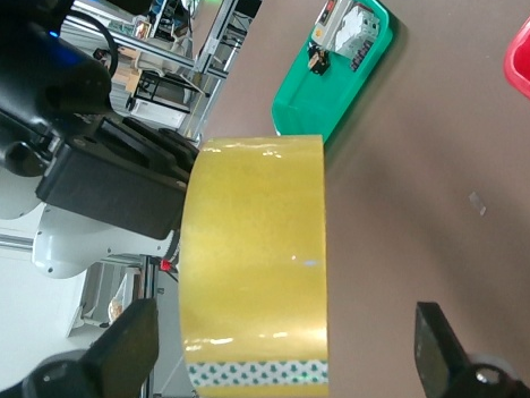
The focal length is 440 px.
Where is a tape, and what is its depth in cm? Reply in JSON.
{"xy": [255, 263], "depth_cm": 14.7}
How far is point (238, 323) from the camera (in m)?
0.145
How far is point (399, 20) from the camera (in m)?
0.692
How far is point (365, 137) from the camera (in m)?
0.684
